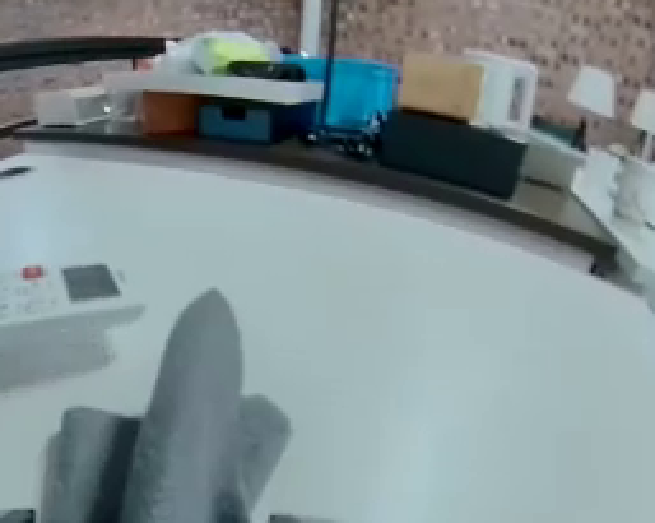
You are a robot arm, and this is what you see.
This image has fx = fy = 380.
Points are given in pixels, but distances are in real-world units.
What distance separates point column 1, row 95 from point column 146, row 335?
~503.5 cm

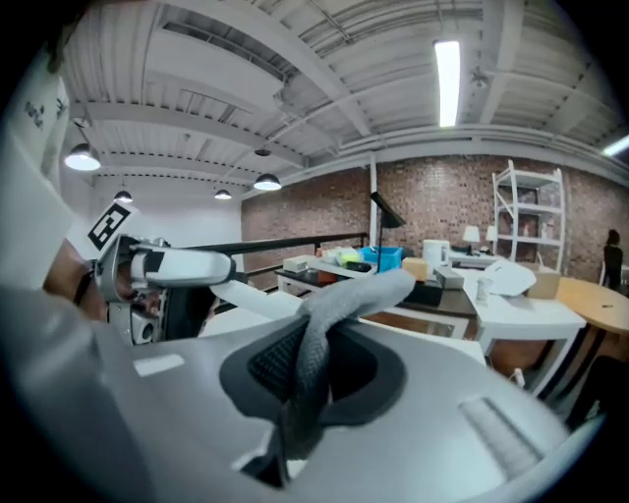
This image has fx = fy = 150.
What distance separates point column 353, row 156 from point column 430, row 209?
~176.1 cm

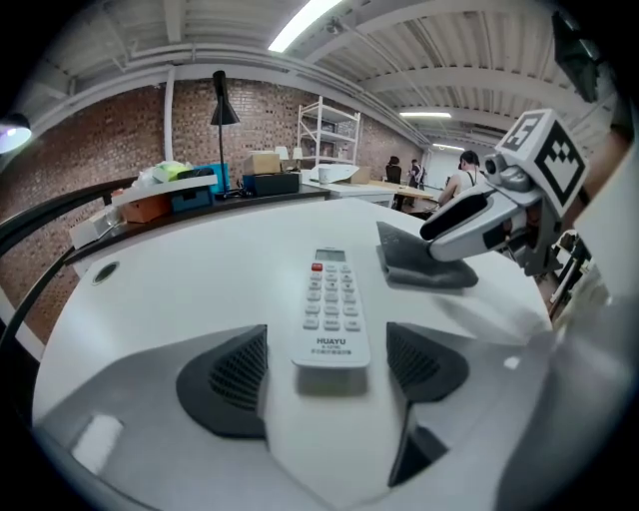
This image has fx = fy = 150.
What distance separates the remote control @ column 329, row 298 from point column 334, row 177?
~99.0 cm

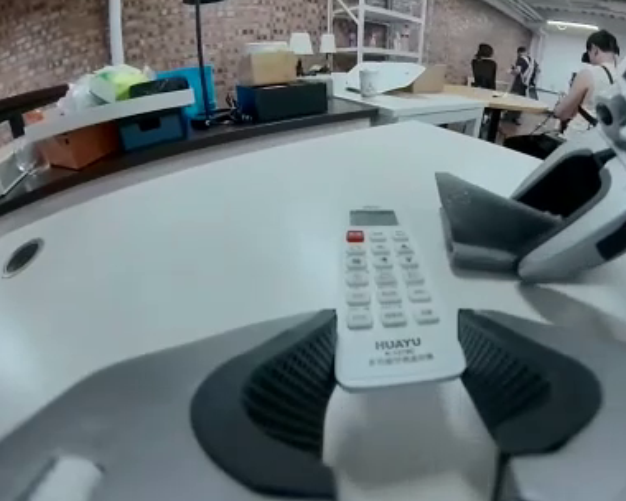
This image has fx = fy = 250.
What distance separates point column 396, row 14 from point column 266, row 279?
~293.9 cm

